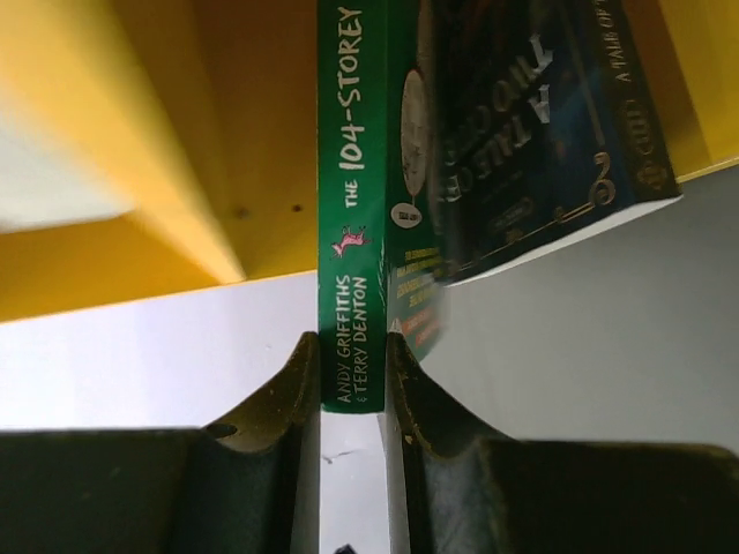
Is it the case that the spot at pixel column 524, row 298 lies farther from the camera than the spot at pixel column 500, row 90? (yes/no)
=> yes
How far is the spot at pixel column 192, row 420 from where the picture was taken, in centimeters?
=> 90.0
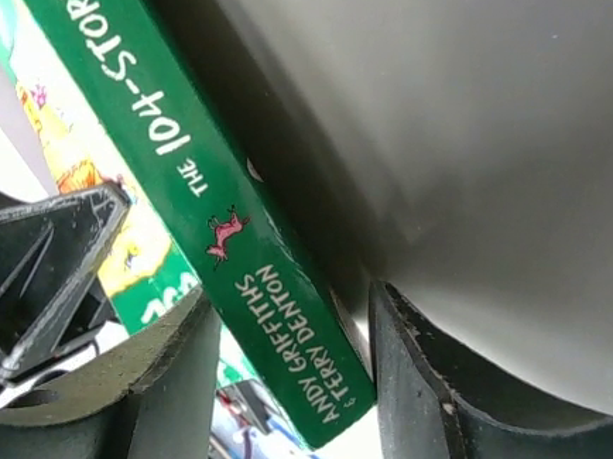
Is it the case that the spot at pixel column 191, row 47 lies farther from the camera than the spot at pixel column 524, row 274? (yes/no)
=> yes
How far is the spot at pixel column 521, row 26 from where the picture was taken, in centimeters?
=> 7.5
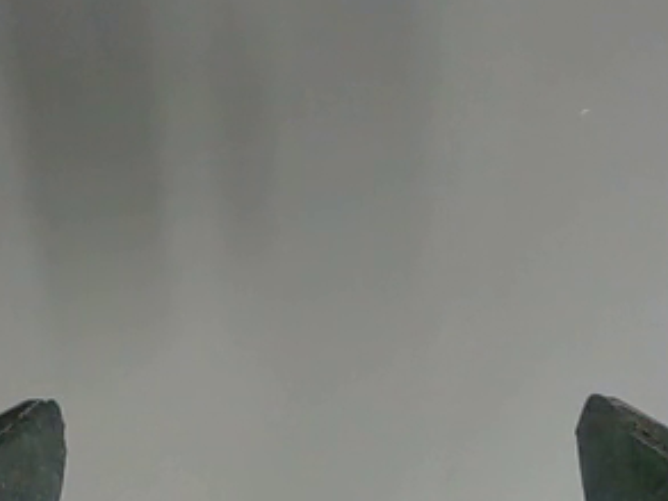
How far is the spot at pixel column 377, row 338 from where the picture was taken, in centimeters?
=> 22.8
